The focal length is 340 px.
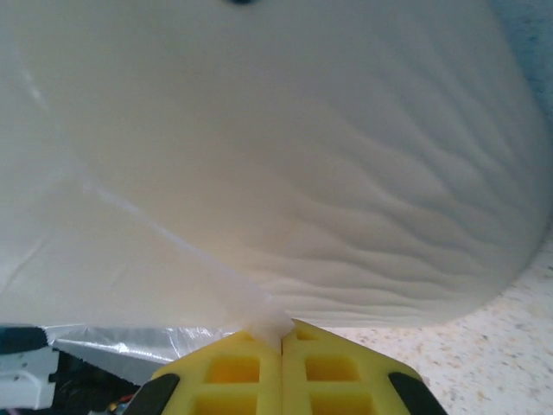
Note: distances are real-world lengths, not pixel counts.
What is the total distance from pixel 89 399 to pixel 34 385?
7.1 cm

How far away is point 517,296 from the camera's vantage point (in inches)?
7.89

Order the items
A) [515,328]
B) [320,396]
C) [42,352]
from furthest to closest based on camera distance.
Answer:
[42,352]
[515,328]
[320,396]

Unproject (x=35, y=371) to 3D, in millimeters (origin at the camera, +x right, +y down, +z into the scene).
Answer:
(-320, 212, 443)

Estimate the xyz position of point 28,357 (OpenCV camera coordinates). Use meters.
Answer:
(-0.338, 0.199, 0.455)

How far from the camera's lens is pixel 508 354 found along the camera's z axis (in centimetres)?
19.8

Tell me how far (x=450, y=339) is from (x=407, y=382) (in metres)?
0.197

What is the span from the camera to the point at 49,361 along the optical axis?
45.8 cm

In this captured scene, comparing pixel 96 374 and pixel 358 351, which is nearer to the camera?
pixel 358 351

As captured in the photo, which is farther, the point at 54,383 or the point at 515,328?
the point at 54,383

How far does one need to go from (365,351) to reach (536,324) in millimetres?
180

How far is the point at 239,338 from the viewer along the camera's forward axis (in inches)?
3.04

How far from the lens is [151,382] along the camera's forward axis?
0.061 meters

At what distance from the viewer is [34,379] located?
436 mm

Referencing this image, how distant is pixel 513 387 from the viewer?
0.192 m

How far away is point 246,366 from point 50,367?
0.518 meters

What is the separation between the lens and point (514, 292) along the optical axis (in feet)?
0.663

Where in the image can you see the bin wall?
[346, 172]
